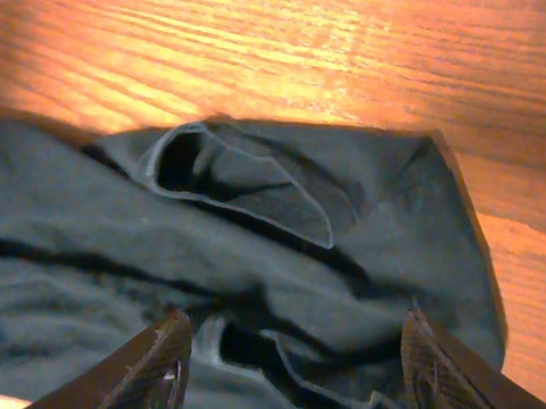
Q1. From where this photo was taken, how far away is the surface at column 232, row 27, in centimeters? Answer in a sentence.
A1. In camera coordinates, the surface at column 232, row 27 has a depth of 24.1 cm.

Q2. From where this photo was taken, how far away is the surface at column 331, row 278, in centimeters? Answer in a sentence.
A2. In camera coordinates, the surface at column 331, row 278 has a depth of 20.3 cm.

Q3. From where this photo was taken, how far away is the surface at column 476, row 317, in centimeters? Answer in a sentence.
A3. In camera coordinates, the surface at column 476, row 317 has a depth of 19.0 cm.

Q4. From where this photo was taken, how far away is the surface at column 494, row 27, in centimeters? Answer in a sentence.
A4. In camera coordinates, the surface at column 494, row 27 has a depth of 19.6 cm.

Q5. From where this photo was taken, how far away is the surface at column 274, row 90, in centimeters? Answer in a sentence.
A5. In camera coordinates, the surface at column 274, row 90 has a depth of 23.1 cm.

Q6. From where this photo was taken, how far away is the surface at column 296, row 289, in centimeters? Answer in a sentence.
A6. In camera coordinates, the surface at column 296, row 289 has a depth of 22.2 cm.

